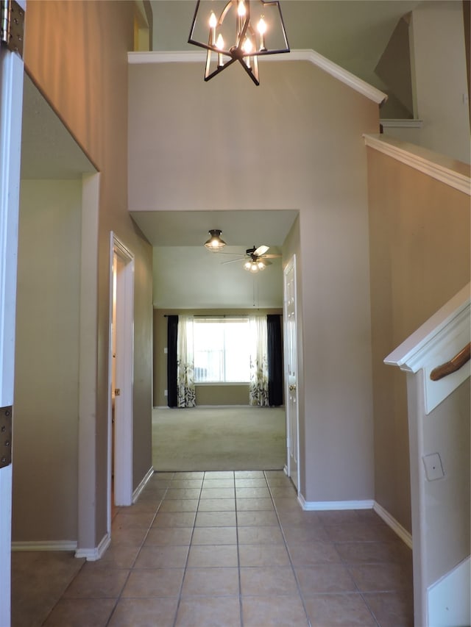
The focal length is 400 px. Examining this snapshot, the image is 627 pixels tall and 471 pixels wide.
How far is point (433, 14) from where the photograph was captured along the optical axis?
14.6 ft

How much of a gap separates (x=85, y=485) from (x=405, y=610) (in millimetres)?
1807

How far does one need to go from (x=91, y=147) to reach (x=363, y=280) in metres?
2.18

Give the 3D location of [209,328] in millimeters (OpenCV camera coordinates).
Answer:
(-628, 354, 9617)

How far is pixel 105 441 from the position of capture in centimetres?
260

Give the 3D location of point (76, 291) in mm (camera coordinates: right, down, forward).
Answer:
(-1012, -141, 2553)

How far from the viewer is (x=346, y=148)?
3.26 m

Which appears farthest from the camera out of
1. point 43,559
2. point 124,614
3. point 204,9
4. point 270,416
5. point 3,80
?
point 270,416

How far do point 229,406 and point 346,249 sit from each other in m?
6.75

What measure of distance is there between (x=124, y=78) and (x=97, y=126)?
94 centimetres

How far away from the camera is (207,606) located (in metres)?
1.92

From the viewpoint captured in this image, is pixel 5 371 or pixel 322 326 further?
pixel 322 326

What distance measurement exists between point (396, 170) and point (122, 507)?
3.28 meters

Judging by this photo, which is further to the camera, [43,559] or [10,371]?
[43,559]

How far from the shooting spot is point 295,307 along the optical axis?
346 centimetres

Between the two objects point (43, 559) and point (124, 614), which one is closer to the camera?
point (124, 614)

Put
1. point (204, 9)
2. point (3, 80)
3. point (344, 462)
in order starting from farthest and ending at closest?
1. point (204, 9)
2. point (344, 462)
3. point (3, 80)

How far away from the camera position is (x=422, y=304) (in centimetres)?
237

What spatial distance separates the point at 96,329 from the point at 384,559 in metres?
2.19

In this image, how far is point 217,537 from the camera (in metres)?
2.67

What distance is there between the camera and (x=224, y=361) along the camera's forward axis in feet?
31.3

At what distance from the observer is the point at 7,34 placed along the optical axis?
0.88 metres

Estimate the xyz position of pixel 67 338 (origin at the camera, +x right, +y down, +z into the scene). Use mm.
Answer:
(-1071, 159, 2549)
